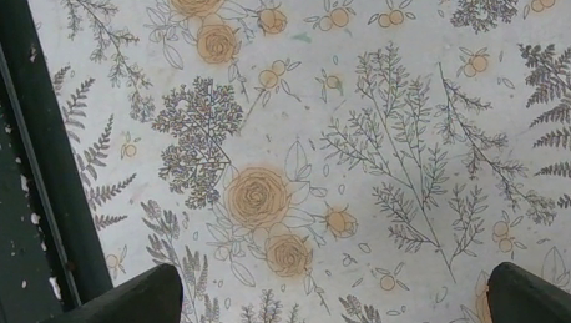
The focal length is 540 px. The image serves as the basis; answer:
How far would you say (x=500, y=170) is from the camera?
324mm

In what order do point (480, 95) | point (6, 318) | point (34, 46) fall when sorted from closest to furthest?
1. point (480, 95)
2. point (6, 318)
3. point (34, 46)

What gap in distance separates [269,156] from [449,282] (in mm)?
138

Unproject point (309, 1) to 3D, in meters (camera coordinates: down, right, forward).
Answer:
(-0.104, 0.017, 0.363)

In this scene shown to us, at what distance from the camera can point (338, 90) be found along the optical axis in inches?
13.79

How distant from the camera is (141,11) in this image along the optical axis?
382 millimetres

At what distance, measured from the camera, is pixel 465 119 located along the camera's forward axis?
33.3cm

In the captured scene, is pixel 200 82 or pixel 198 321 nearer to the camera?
pixel 198 321

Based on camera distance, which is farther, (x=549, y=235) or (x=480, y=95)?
(x=480, y=95)

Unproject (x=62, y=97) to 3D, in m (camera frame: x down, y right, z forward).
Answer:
(-0.042, -0.148, 0.382)

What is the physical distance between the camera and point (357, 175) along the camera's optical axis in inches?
13.35

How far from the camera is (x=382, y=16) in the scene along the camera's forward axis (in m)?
0.353

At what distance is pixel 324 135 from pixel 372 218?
6.1 centimetres

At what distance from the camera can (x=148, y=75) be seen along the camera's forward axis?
1.225 feet

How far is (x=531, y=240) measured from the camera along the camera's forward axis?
314mm

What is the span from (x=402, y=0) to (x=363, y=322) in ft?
0.679

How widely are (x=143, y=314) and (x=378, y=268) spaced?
0.745ft

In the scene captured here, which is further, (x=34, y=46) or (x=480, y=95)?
(x=34, y=46)

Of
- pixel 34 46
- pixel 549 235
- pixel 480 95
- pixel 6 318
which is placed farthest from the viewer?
pixel 34 46

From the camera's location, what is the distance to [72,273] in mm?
364

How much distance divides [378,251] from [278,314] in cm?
7.4

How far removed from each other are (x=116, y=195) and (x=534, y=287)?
0.984ft

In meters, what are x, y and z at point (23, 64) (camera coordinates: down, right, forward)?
(-0.065, -0.178, 0.392)
